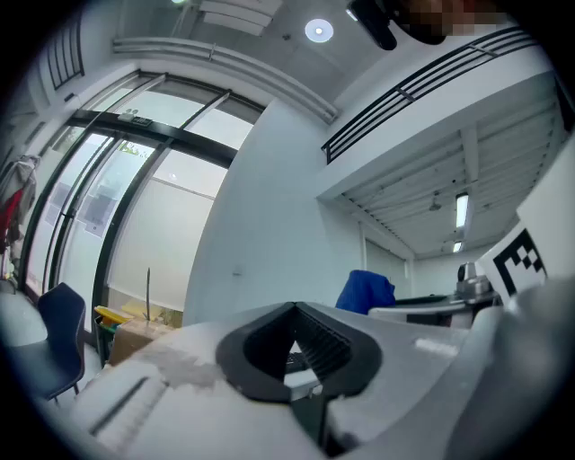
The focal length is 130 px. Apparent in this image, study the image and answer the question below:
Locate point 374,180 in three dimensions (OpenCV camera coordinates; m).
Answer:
(1.191, -0.760, 1.702)

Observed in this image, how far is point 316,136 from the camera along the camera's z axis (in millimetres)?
2504

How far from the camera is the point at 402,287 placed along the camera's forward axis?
3.478 metres

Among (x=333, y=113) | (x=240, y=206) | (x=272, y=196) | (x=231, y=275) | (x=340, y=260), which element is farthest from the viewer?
(x=333, y=113)

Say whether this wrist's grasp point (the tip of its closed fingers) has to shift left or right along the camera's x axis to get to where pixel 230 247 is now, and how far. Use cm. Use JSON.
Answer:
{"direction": "left", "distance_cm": 53.2}

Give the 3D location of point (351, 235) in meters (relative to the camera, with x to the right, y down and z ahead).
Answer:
(1.002, 0.052, 2.141)

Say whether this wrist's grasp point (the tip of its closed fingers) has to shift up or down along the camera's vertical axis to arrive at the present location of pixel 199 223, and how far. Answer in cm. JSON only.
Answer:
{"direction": "up", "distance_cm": 15.6}

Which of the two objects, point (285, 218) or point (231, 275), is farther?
point (285, 218)

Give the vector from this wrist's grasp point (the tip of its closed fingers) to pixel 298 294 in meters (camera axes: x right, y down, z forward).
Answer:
(0.066, 0.583, 1.214)

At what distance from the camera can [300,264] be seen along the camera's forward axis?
1.436 meters

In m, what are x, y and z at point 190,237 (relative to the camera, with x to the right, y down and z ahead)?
(-1.048, 0.051, 1.207)

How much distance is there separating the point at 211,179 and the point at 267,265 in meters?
1.280

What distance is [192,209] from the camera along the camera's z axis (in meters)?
1.288

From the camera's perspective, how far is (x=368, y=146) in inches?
48.99

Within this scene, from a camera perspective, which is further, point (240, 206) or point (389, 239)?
point (389, 239)

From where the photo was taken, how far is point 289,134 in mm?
2010

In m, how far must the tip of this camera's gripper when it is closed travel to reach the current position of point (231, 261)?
1.104

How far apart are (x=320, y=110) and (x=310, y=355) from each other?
404.5 cm

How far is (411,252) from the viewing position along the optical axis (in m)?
3.728

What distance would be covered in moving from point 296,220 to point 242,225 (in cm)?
62.8

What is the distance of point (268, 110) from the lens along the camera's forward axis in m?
1.921

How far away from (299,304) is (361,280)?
0.089 meters

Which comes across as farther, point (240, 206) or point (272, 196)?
point (272, 196)

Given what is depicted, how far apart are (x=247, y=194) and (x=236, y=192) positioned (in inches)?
4.36

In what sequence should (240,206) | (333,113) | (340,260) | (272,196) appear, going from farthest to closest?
(333,113), (340,260), (272,196), (240,206)

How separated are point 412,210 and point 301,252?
7.792ft

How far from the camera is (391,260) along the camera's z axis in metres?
3.329
